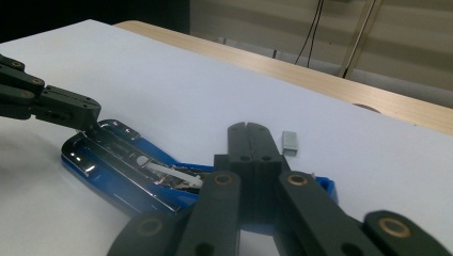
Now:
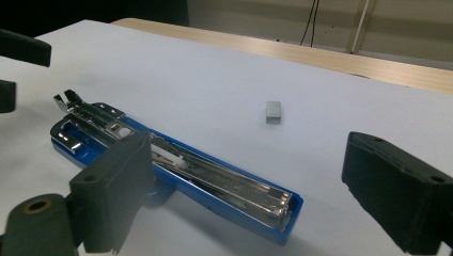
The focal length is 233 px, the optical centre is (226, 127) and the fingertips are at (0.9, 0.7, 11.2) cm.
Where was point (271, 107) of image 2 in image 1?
[288, 138]
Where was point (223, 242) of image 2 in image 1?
out of view
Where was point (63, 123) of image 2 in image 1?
[75, 140]
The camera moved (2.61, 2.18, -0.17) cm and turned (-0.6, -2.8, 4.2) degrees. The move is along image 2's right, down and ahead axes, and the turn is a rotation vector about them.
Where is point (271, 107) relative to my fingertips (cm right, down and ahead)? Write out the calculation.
Match in image 1: (288, 138)
Lens distortion: small
With the camera's turn undone = (288, 138) rotated by (0.6, 2.8, -4.2) degrees = (301, 131)
Parallax in x = 301 - 271 = 30 px
Pixels from centre = 301 - 226 = 75 px
Depth = (focal length · move right - pixels from centre · move ahead) / parallax = (233 · 2.61 - 75 · (-0.17)) / 30 = (608.13 - (-12.75)) / 30 = 620.88 / 30 = 20.7 cm
Right of the camera = (x - centre x) · depth / focal length = (271 - 226) · 20.7 / 233 = 4.0 cm
Down from the camera = (y - centre y) · depth / focal length = (107 - 127) · 20.7 / 233 = -1.8 cm
From the fingertips = (right, down, depth) - fingertips = (4.0, -1.8, 20.7) - (0.9, 0.7, 11.2) = (3.1, -2.5, 9.5) cm
If I closed now, would that point be between the fingertips? no
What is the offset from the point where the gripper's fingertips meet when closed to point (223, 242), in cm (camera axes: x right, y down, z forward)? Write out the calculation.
Match in image 1: out of view, so can't triangulate
Estimated depth ≈ 13.5 cm
Right of the camera = (x - centre x) · depth / focal length = (223 - 226) · 13.5 / 233 = -0.2 cm
Down from the camera = (y - centre y) · depth / focal length = (242 - 127) · 13.5 / 233 = 6.7 cm
From the fingertips = (right, down, depth) - fingertips = (-0.2, 6.7, 13.5) - (0.9, 0.7, 11.2) = (-1.1, 6.0, 2.3) cm
If I closed now, would that point be between the fingertips? no
